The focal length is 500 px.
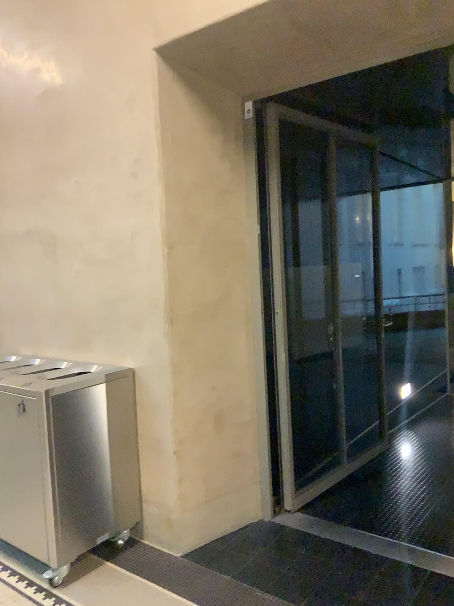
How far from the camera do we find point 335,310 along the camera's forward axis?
3564 mm

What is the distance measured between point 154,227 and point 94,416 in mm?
1041

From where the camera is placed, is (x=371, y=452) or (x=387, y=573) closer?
(x=387, y=573)

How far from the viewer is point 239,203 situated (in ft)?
9.74

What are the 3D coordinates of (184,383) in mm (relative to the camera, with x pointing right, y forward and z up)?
(-228, 2756, -478)

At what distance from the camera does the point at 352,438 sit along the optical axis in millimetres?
3863

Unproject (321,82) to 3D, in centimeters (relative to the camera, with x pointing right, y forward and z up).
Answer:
(58, 305, 130)

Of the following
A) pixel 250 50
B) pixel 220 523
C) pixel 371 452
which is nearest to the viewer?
pixel 250 50

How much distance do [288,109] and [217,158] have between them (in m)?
0.64

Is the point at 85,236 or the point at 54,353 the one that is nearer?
the point at 85,236

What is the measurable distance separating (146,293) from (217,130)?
3.35 ft

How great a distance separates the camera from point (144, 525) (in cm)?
286

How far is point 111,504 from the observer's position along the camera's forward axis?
112 inches

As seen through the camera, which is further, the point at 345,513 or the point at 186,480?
the point at 345,513

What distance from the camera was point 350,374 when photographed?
3.84 metres

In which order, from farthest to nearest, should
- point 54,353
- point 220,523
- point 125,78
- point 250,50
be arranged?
point 54,353
point 220,523
point 125,78
point 250,50

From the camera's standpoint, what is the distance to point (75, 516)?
254cm

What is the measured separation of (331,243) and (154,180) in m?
1.42

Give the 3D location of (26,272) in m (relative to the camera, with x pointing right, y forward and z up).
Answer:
(-1.37, 3.43, 0.16)

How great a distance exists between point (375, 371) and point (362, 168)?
5.39 ft

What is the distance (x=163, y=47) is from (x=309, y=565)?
2.74 m

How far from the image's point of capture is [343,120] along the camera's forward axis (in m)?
3.60

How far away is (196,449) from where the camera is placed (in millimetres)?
2805
